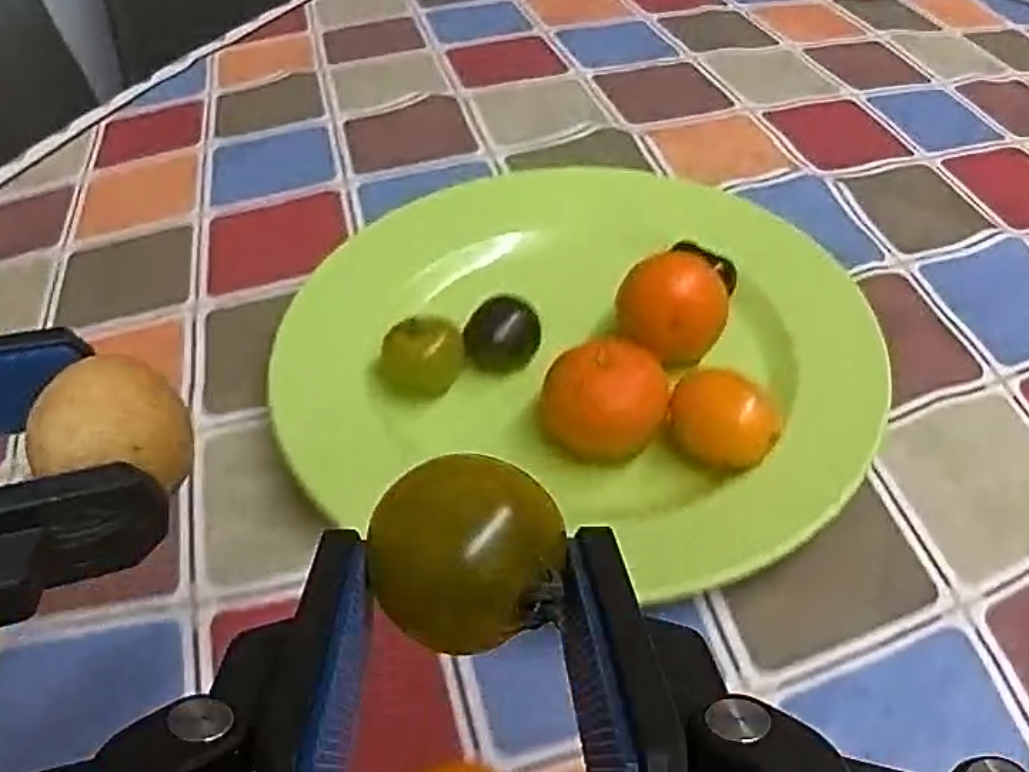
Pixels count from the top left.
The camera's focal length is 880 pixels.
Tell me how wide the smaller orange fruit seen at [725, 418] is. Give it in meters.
0.036
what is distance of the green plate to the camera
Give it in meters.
0.371
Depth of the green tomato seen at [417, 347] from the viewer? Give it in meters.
0.300
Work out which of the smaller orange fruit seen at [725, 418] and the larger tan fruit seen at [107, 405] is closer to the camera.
larger tan fruit
